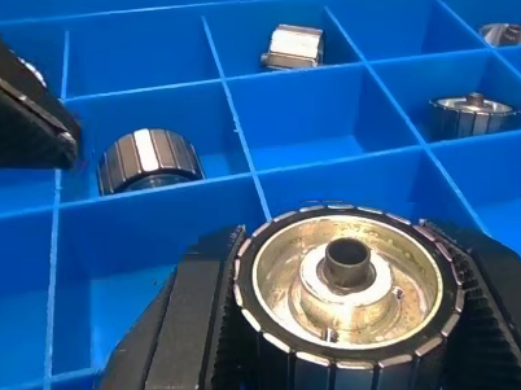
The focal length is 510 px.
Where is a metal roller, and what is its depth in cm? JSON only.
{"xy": [349, 292], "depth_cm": 7.5}
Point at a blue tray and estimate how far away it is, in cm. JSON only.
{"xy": [179, 33], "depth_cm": 21.0}
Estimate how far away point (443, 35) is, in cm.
22.9
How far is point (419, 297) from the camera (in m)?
0.078
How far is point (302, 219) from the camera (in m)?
0.090
